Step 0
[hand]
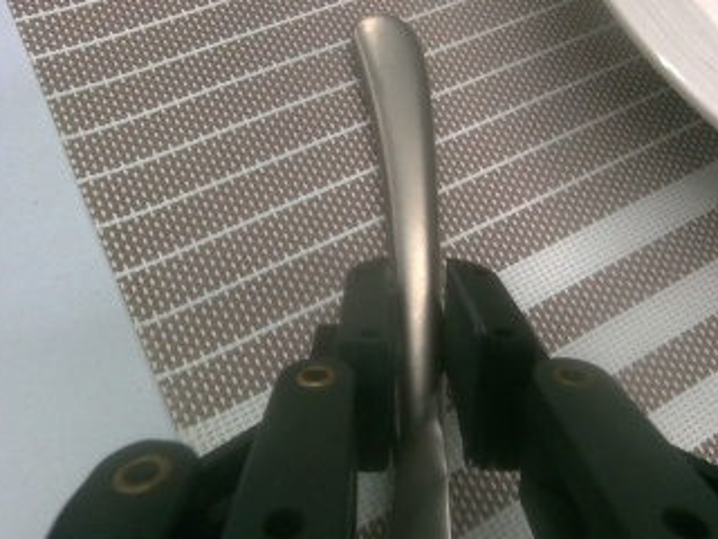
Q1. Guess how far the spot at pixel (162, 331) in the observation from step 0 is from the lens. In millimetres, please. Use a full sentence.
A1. The distance between the lens and the spot at pixel (162, 331) in the observation from step 0 is 108 millimetres.

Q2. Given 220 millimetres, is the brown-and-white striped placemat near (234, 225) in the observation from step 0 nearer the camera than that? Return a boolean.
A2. true

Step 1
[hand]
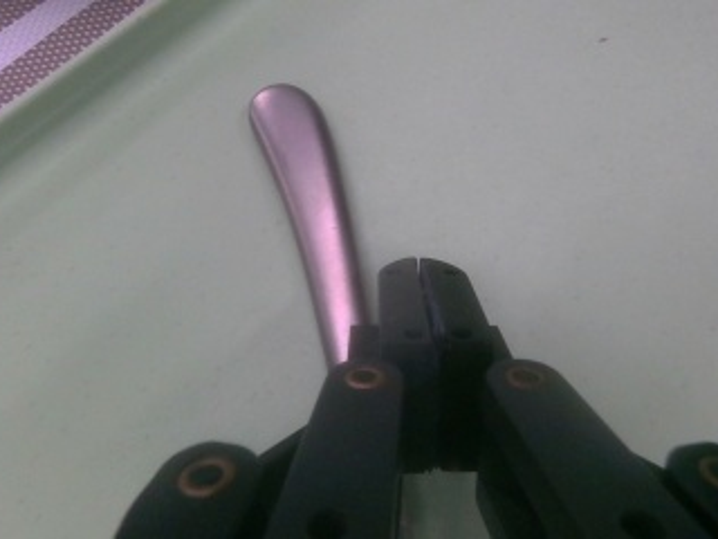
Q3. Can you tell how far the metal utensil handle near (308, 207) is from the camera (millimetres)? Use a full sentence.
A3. From the lens, the metal utensil handle near (308, 207) is about 122 millimetres away.

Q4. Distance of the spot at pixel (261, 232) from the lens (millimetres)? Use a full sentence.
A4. The spot at pixel (261, 232) appears at a camera distance of 121 millimetres.

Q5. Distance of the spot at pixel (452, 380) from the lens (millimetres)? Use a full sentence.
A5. Seen from the camera, the spot at pixel (452, 380) lies at a depth of 74 millimetres.

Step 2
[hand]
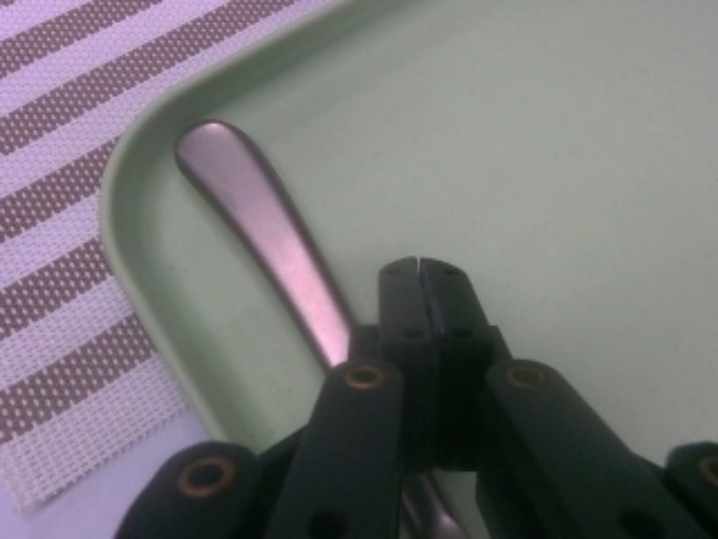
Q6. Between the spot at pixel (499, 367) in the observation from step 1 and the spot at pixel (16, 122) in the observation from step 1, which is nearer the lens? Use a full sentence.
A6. Between the spot at pixel (16, 122) in the observation from step 1 and the spot at pixel (499, 367) in the observation from step 1, the one more in the foreground is the spot at pixel (499, 367) in the observation from step 1.

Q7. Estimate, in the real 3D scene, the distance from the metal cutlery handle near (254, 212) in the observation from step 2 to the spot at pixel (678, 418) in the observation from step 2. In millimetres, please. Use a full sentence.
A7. As the crow flies, the metal cutlery handle near (254, 212) in the observation from step 2 to the spot at pixel (678, 418) in the observation from step 2 is 110 millimetres.

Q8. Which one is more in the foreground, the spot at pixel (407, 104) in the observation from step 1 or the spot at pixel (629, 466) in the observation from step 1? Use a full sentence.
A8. Comparing how far the spot at pixel (407, 104) in the observation from step 1 and the spot at pixel (629, 466) in the observation from step 1 are from the camera, the nearer is the spot at pixel (629, 466) in the observation from step 1.

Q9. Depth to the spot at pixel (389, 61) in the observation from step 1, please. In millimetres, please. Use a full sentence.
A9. From the look of it, the spot at pixel (389, 61) in the observation from step 1 is 136 millimetres from the camera.

